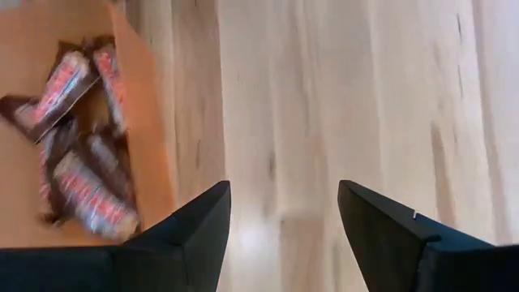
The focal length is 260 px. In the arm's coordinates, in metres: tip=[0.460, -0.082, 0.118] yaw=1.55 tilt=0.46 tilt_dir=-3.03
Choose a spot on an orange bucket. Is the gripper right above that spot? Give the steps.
Orange bucket: at (49, 49)
Spot straight below the gripper: (285, 181)
Error right in the picture: about -0.195 m
Error up in the picture: about 0.110 m
Picture right, in the arm's axes = (cos(yaw), sin(yaw)) = (cos(1.55), sin(1.55)) = (0.021, 1.000)
Picture up, in the arm's axes = (-sin(yaw), cos(yaw)) = (-1.000, 0.021)
Move = error right * picture right + error up * picture up = -0.195 * (0.021, 1.000) + 0.110 * (-1.000, 0.021) = (-0.114, -0.193) m
Goal = tip + move = (0.460, -0.082) + (-0.114, -0.193) = (0.346, -0.275) m
Length of the move = sqrt((-0.114)^2 + (-0.193)^2) = 0.224 m
Lined up (within 0.02 m)? 0.224 >= 0.02, so no
